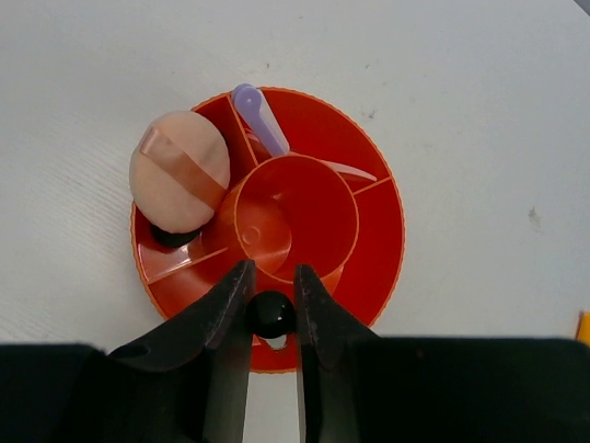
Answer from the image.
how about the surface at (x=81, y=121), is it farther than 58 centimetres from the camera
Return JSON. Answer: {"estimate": false}
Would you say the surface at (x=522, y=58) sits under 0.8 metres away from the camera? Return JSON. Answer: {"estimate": true}
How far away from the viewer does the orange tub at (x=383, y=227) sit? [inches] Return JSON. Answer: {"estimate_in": 10.0}
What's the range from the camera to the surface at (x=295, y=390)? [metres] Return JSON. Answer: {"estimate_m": 0.304}
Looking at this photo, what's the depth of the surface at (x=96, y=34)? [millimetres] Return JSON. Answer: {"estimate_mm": 290}
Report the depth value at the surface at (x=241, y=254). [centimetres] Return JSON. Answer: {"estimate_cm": 18.7}
